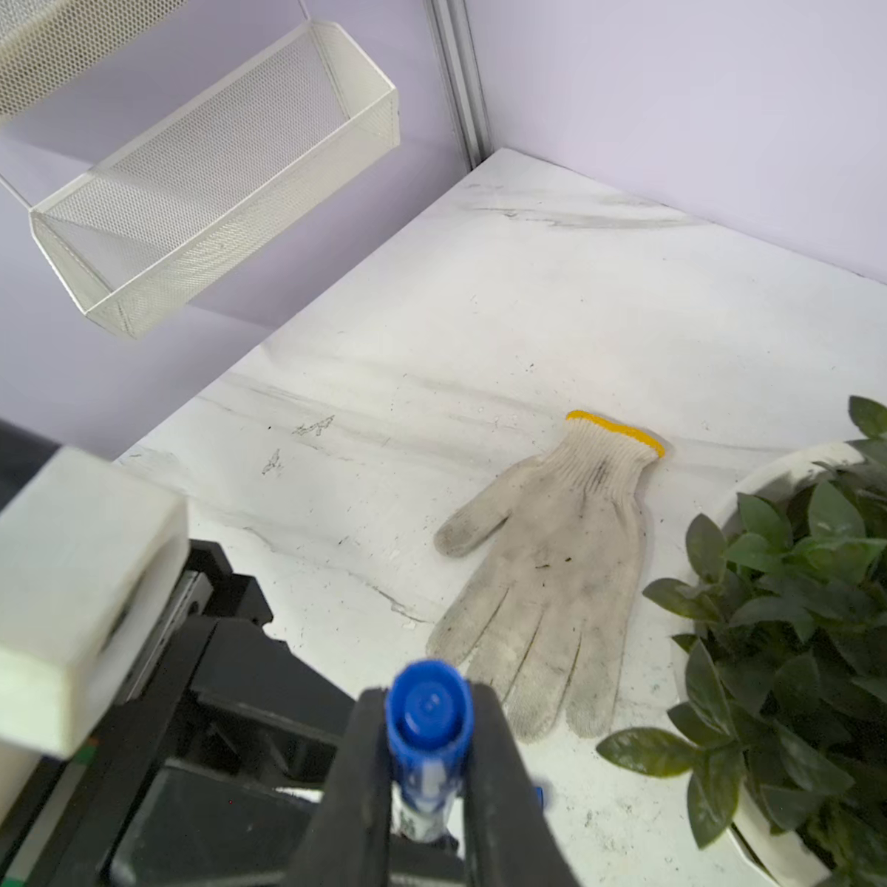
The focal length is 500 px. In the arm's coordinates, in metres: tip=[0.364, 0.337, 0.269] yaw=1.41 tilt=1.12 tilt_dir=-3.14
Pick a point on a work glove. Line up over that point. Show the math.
Work glove: pixel (558, 568)
Where the gripper would land: (416, 714)
Offset right in the picture ≈ 0.022 m
Offset up in the picture ≈ 0.115 m
Picture right, in the arm's axes = (cos(yaw), sin(yaw)) = (cos(1.41), sin(1.41)) = (0.160, 0.987)
Picture up, in the arm's axes = (-sin(yaw), cos(yaw)) = (-0.987, 0.160)
Move = offset right * picture right + offset up * picture up = 0.022 * (0.160, 0.987) + 0.115 * (-0.987, 0.160) = (-0.110, 0.040) m
Target = tip + move = (0.364, 0.337) + (-0.110, 0.040) = (0.254, 0.377) m
Distance to move = sqrt((-0.110)^2 + 0.040^2) = 0.117 m
Already lined up (within 0.02 m)? 0.117 >= 0.02, so no
